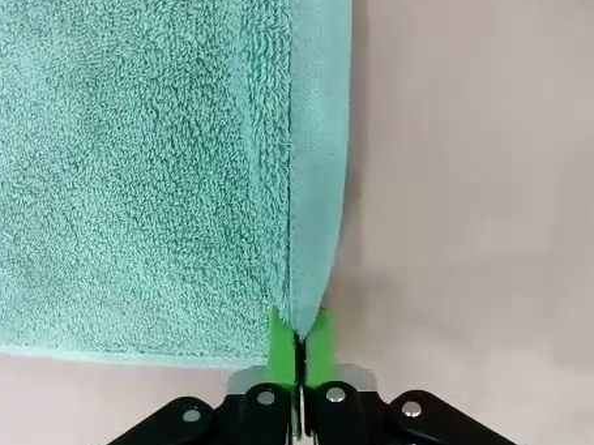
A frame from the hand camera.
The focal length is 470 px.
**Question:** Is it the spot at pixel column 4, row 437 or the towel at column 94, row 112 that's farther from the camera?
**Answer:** the spot at pixel column 4, row 437

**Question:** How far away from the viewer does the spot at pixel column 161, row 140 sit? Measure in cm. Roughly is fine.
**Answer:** 14 cm

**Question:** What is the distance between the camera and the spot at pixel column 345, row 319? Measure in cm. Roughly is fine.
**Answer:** 16 cm

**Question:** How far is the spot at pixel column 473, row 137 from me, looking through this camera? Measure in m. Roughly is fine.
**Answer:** 0.14 m

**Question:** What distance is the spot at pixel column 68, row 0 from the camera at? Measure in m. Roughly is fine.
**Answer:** 0.12 m

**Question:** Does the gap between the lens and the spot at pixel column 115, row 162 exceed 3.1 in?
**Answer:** yes

